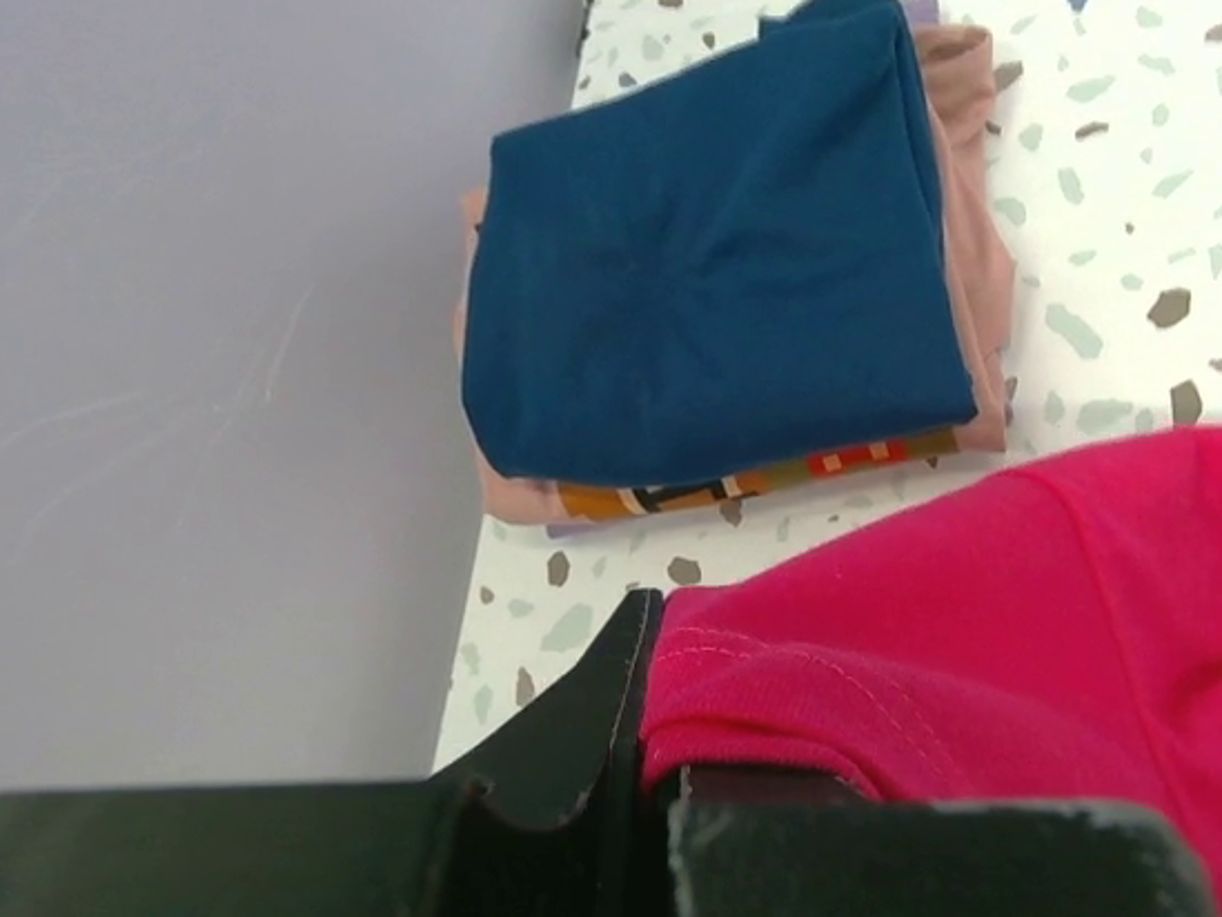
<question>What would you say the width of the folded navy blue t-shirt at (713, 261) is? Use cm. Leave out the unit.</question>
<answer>20.0</answer>
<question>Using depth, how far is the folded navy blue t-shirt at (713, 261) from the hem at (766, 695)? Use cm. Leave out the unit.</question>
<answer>28.5</answer>
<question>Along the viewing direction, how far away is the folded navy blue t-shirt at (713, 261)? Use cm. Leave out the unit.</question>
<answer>35.9</answer>
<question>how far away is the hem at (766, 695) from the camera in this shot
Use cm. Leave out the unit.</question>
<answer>9.7</answer>
